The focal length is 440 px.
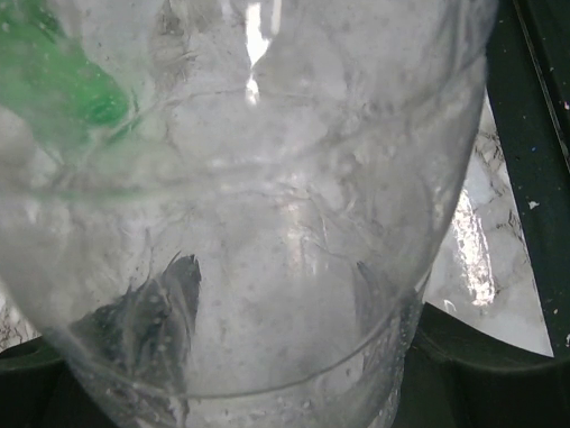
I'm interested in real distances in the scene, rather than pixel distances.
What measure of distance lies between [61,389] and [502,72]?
10.91 inches

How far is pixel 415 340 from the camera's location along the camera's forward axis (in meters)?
0.082

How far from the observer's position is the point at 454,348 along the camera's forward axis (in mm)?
75

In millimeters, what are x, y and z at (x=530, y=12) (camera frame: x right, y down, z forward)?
(154, -126, 269)

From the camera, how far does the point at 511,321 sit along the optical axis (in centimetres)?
20.4

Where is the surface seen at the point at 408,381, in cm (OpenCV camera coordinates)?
(2.4, 3.2, 8.2)

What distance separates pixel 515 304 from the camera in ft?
0.676

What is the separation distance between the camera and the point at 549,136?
241mm

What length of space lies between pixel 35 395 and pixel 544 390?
6.1 centimetres

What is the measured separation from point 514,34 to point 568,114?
0.066 m

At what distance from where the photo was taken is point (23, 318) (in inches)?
10.20

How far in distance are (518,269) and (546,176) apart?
58mm

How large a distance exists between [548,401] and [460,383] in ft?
0.048

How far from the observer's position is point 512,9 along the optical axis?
27.7 cm

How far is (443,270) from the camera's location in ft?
0.718

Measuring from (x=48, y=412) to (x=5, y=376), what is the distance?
0.46 inches

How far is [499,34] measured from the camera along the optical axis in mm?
270

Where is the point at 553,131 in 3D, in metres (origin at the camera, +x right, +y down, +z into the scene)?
(0.151, -0.046, 0.241)
